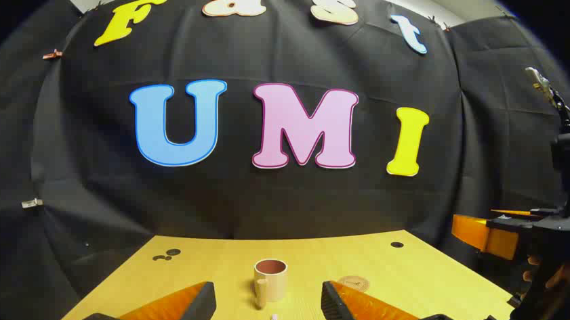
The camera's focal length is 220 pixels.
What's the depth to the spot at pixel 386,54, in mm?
709 millimeters

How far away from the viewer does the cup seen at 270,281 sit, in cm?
40.4 centimeters

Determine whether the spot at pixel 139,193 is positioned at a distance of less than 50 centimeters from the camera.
no

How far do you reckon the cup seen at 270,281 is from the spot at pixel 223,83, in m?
0.658 meters

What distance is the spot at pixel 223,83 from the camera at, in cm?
65.1 centimeters

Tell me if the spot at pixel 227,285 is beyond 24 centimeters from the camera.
yes

